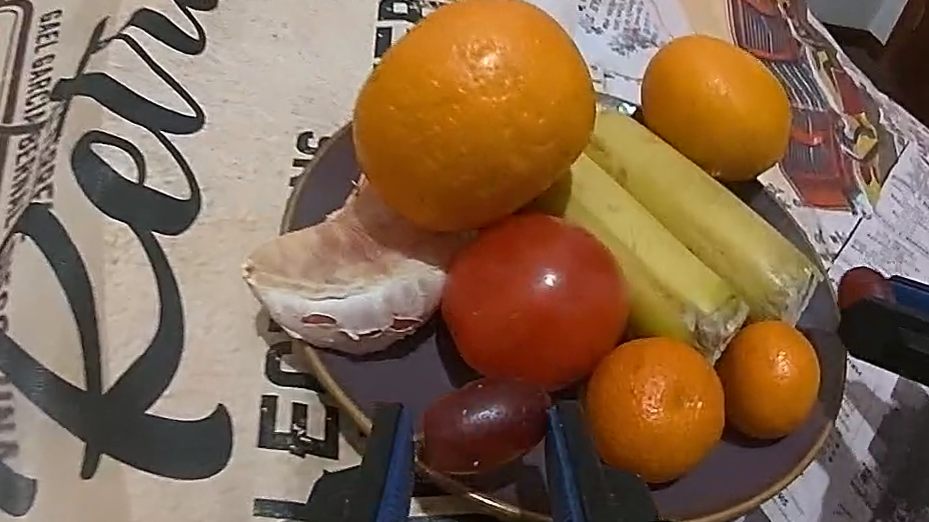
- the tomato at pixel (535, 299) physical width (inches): 1.8
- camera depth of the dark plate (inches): 6.1
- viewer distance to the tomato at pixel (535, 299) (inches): 5.8
